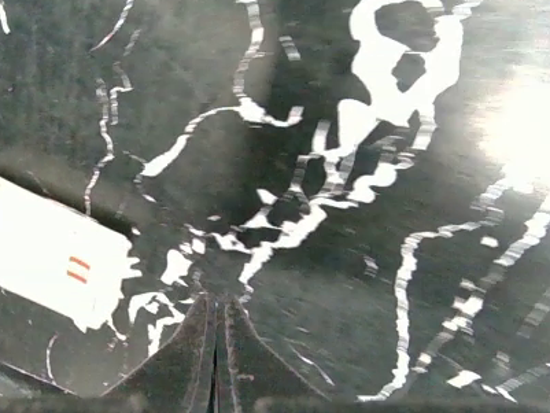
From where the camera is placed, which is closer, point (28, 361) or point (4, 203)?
point (4, 203)

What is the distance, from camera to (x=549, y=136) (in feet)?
0.443

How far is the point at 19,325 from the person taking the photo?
205 mm

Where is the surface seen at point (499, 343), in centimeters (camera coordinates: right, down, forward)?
(6.8, 4.2, 16.6)

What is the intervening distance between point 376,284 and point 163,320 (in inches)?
3.00

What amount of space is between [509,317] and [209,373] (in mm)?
107

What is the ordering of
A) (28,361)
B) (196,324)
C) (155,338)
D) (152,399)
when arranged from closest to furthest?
1. (152,399)
2. (196,324)
3. (155,338)
4. (28,361)

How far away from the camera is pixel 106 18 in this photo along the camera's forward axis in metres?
0.139

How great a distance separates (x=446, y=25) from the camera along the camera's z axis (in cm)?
12.7

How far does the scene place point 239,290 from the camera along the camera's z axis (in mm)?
175

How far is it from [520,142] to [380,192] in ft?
0.116

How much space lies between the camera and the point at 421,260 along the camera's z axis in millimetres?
157

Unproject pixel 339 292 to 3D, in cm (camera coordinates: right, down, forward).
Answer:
(2.0, 2.7, 16.8)

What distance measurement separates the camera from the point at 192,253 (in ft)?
0.561

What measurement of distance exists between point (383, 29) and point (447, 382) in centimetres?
11.3

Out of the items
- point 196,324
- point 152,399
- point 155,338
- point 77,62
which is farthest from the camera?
point 155,338

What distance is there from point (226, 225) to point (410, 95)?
0.210ft

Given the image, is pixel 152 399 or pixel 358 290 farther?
pixel 358 290

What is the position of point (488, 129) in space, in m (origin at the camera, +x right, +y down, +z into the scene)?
(0.051, -0.018, 0.137)

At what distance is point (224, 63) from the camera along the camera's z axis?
14.0cm

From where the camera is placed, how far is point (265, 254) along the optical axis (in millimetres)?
166

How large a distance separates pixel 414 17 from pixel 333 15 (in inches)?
0.71

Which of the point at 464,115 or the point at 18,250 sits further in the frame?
the point at 18,250
